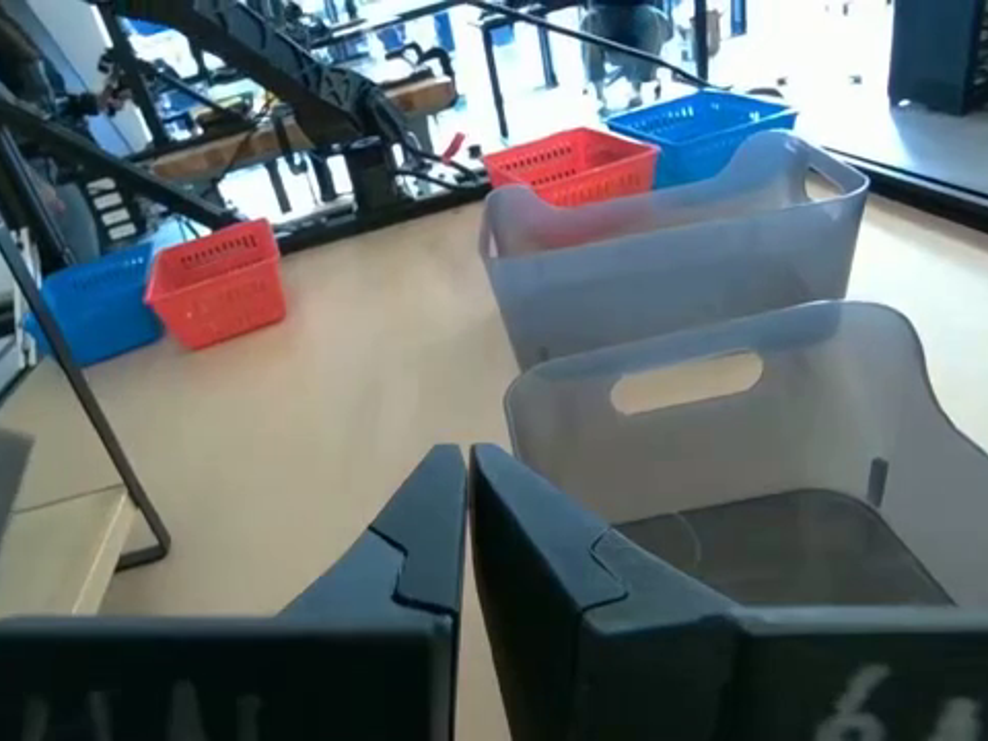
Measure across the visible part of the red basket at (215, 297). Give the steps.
Actual size ≈ 11.0 cm
Opposite edges: (152, 309), (278, 265)
Apparent size = √((278 - 152)² + (309 - 265)²) = 133 px
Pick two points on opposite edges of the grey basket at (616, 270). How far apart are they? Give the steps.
Actual size ≈ 19.0 cm
Opposite edges: (490, 283), (863, 199)
Apparent size = √((863 - 490)² + (283 - 199)²) = 382 px
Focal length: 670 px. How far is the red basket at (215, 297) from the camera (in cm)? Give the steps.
Distance from the camera = focal length · actual size / apparent size = 670 · 11.0 / 133 = 55.4 cm
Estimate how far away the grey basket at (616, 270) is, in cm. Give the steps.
Distance from the camera = focal length · actual size / apparent size = 670 · 19.0 / 382 = 33.3 cm
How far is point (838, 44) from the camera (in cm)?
348.0
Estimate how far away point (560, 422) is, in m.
0.258
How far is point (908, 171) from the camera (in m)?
0.484
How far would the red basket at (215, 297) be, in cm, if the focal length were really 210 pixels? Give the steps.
Distance from the camera = focal length · actual size / apparent size = 210 · 11.0 / 133 = 17.4 cm
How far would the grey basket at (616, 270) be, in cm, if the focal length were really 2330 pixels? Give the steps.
Distance from the camera = focal length · actual size / apparent size = 2330 · 19.0 / 382 = 115.9 cm
